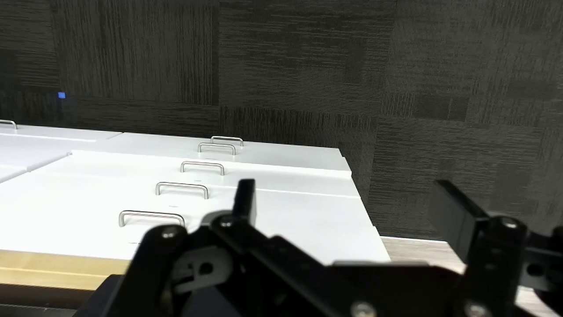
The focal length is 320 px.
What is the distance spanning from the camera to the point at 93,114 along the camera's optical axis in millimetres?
1258

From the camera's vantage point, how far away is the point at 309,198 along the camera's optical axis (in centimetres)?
70.9

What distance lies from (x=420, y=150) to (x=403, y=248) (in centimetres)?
41.9

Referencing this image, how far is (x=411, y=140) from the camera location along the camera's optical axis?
1.246 meters

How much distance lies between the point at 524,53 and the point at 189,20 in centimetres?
118.1

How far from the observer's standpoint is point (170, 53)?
1178mm

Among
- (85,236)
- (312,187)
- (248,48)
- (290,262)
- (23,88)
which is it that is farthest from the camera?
(23,88)

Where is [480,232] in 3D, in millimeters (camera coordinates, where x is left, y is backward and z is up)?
(-75, -124, -28)

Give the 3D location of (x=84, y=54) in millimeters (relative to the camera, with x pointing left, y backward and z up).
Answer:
(735, -1192, 386)

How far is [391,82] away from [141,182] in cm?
91.4

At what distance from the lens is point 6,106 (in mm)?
1262

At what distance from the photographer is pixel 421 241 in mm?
1377

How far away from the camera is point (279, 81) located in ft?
3.922

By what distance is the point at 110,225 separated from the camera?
0.537 meters

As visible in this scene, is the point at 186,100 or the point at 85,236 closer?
the point at 85,236

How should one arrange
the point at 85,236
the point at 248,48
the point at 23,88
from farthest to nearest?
the point at 23,88, the point at 248,48, the point at 85,236

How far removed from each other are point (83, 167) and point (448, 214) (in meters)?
0.860

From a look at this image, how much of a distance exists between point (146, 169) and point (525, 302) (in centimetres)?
163.8

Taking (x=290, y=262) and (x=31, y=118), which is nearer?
(x=290, y=262)

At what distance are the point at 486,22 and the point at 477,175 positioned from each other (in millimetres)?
563

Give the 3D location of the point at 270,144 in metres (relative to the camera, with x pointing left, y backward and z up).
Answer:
(0.047, -1.149, 0.055)

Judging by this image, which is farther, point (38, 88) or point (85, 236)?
point (38, 88)

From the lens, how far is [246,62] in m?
1.179
